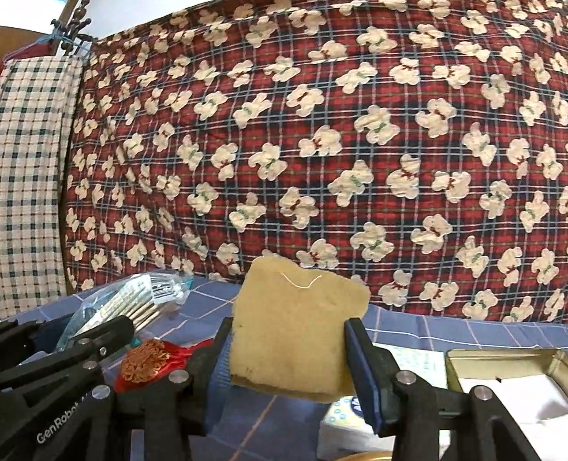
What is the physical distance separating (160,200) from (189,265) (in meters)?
0.17

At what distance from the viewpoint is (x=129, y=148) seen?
0.61 metres

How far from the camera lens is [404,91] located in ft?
1.32

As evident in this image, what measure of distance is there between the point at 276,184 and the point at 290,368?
0.42 m

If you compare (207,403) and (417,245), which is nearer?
(207,403)

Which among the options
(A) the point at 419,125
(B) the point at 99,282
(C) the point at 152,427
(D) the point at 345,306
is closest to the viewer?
(C) the point at 152,427

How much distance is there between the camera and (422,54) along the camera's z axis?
0.39 metres

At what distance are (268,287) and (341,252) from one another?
0.38m

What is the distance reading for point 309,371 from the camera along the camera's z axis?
10.0cm

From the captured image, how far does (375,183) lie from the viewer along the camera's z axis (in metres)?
0.44

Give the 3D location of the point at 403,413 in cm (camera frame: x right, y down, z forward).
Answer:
(3.3, 5.0, 5.8)

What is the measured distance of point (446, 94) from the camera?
0.37m

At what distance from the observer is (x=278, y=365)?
3.96 inches

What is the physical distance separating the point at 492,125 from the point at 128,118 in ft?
2.83

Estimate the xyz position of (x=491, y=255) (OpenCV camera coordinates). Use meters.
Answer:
(0.390, 0.038, 0.399)

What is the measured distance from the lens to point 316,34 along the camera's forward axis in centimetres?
45.4

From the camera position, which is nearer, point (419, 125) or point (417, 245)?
point (419, 125)

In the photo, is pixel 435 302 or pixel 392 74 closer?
pixel 392 74

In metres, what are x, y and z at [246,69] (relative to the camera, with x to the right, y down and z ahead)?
(-0.084, -0.357, 0.519)

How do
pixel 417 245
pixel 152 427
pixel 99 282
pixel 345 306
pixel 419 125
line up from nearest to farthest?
pixel 152 427 → pixel 345 306 → pixel 419 125 → pixel 417 245 → pixel 99 282

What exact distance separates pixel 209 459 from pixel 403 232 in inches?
17.17

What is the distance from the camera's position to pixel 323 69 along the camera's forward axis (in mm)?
463

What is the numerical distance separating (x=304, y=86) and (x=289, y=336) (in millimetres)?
489
